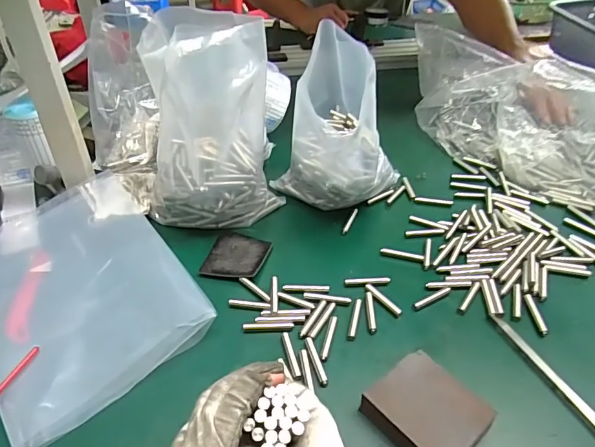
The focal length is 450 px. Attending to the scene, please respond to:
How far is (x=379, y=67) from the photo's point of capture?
1.063 metres

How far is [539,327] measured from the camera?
17.29 inches

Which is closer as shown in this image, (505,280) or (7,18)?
(7,18)

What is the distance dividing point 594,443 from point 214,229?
42.3cm

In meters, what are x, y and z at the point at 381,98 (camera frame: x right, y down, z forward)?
(0.211, -0.313, 1.119)

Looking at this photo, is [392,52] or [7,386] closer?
[7,386]

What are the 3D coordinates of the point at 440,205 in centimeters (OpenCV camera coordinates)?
(19.2, -2.4, 60.3)

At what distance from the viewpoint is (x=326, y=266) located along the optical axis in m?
0.513

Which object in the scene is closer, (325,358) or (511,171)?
(325,358)

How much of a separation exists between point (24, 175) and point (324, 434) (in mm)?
564

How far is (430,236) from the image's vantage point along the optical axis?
54.5 cm

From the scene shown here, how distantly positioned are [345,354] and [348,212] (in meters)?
0.216

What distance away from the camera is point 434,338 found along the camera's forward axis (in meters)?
0.430

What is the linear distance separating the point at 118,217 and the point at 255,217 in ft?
0.535

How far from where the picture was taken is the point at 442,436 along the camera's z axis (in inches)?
13.07

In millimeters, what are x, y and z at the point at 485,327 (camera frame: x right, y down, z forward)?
(186, 103, 442)

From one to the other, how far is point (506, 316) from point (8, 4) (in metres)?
0.563

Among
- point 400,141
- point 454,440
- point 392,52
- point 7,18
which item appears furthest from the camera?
point 400,141

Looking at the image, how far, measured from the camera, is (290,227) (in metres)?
0.570

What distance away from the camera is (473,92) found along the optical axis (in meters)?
0.716

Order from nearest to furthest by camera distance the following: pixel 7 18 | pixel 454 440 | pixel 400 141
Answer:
pixel 454 440 < pixel 7 18 < pixel 400 141

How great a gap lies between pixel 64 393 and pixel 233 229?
0.831ft

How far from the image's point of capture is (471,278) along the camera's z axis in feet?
1.600
